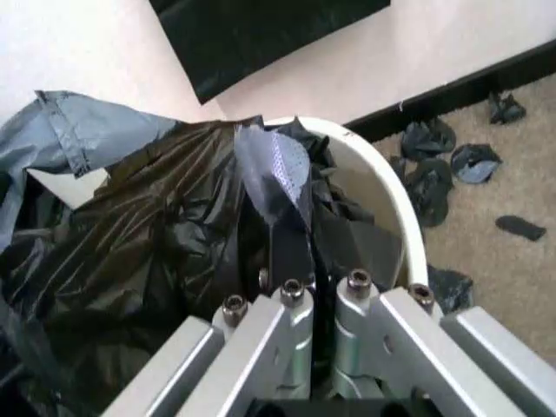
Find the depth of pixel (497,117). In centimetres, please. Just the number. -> 48.7
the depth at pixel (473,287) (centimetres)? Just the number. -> 39.9
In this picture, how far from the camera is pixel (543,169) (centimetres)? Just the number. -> 43.1
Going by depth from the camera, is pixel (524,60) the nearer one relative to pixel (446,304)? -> no
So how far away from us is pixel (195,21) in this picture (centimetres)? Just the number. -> 40.0
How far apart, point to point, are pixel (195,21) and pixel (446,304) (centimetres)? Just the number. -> 47.1
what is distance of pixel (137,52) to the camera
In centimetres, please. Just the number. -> 46.2
